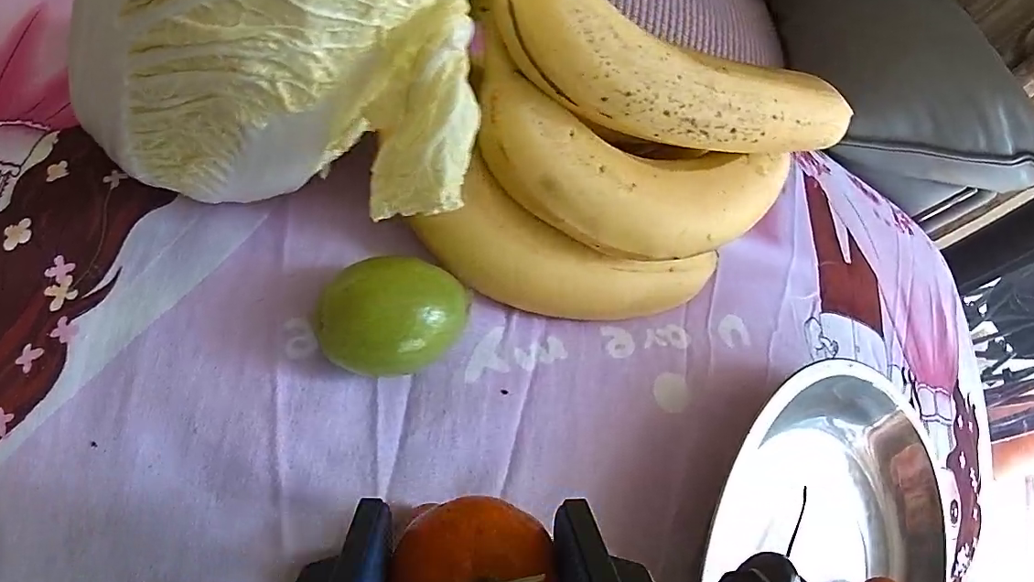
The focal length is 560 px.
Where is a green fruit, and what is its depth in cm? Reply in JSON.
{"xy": [391, 315], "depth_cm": 16.9}
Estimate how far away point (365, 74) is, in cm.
12.0
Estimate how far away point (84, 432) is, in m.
0.15
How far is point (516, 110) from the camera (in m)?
0.16
